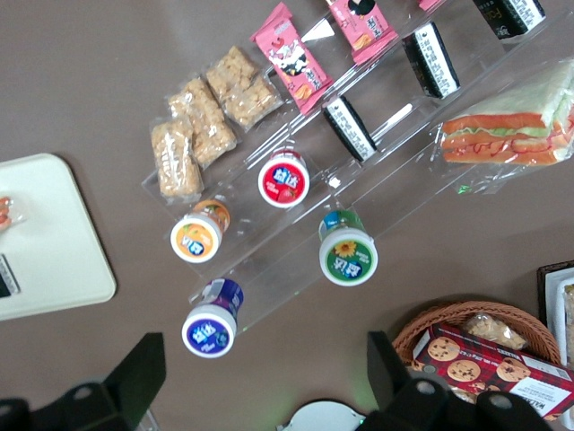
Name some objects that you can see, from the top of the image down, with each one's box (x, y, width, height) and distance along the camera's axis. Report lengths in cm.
- pink snack package: [326, 0, 72, 65]; 41.7 cm
- clear acrylic display stand: [182, 0, 392, 334]; 58.1 cm
- pink snack package: [251, 3, 82, 112]; 42.2 cm
- black wrapped snack bar: [403, 22, 57, 77]; 35.0 cm
- wrapped sandwich: [441, 60, 133, 106]; 27.1 cm
- black wrapped snack bar: [323, 96, 54, 66]; 37.7 cm
- white tray: [0, 154, 116, 167]; 59.6 cm
- small white-lidded jar: [318, 210, 60, 76]; 32.7 cm
- white round object: [170, 213, 52, 50]; 39.2 cm
- white round object: [319, 228, 59, 58]; 33.3 cm
- small white-lidded jar: [181, 278, 63, 80]; 35.6 cm
- brown wicker basket: [393, 301, 168, 64]; 55.7 cm
- white round object: [181, 304, 56, 54]; 35.6 cm
- red cookie box: [413, 324, 161, 95]; 52.7 cm

